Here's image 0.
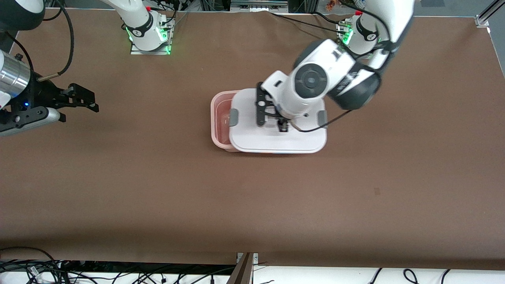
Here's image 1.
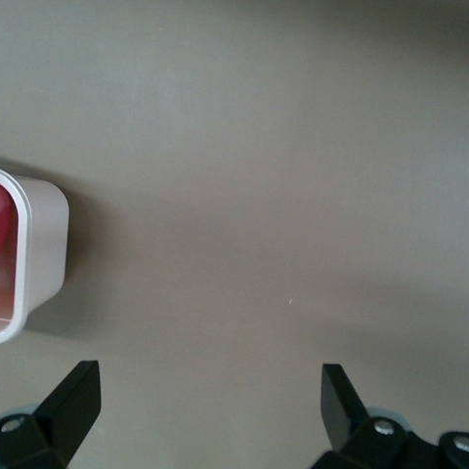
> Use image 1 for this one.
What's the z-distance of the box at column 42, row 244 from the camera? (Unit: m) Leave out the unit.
0.520
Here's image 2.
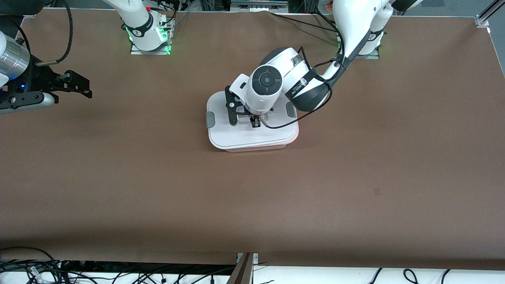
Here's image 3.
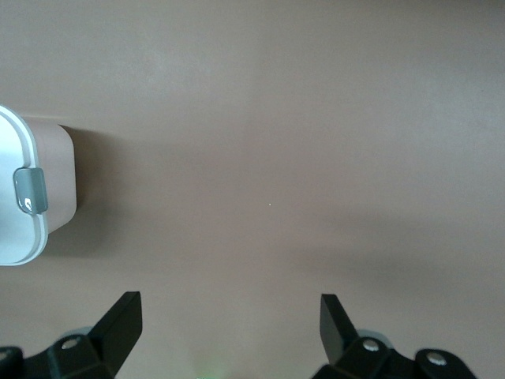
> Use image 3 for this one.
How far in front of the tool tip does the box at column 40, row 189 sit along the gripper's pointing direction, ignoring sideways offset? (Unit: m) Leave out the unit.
0.288
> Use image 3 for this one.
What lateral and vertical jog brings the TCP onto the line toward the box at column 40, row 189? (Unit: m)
left: 0.301 / up: 0.028
